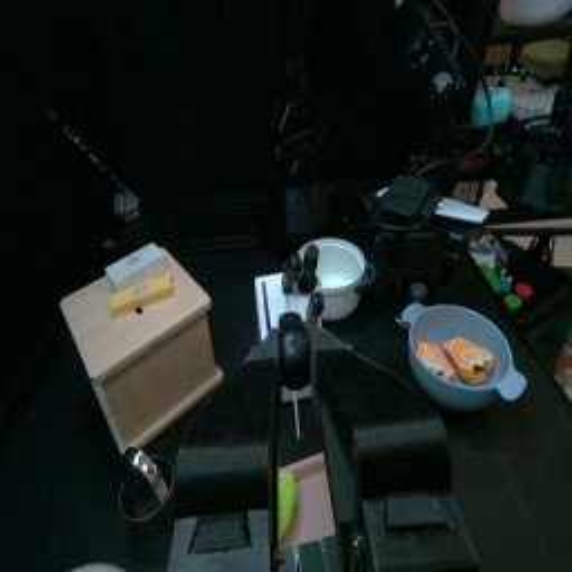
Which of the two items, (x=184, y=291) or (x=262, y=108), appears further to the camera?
(x=262, y=108)

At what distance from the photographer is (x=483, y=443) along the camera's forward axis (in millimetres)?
413

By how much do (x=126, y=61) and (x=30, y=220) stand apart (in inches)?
12.96

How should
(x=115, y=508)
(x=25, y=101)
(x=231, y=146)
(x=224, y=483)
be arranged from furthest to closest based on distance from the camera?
(x=231, y=146)
(x=25, y=101)
(x=115, y=508)
(x=224, y=483)

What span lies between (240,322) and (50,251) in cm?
36.4

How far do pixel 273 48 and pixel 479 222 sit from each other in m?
0.503

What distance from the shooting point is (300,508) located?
37.2cm

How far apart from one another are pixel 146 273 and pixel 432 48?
0.462m

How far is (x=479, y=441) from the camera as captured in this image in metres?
0.414

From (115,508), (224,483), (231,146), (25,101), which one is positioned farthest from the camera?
(231,146)

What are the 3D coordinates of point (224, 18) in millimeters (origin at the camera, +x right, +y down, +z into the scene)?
(-127, -412, 707)

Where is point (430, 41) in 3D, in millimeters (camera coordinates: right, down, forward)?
(200, -260, 486)

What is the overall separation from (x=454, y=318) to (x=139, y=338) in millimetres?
422

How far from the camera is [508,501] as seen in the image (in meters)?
0.367

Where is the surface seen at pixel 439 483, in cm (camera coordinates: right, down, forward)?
(3.1, 3.0, 7.2)

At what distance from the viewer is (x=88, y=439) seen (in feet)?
1.497

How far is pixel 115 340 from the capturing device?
1.344 feet

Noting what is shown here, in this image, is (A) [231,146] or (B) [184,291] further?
(A) [231,146]

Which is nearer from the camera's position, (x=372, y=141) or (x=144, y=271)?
(x=144, y=271)

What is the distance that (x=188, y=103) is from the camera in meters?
0.777

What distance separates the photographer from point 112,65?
74.2cm

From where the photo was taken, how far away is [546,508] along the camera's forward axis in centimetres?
36.0

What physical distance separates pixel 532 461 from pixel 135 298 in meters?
0.496
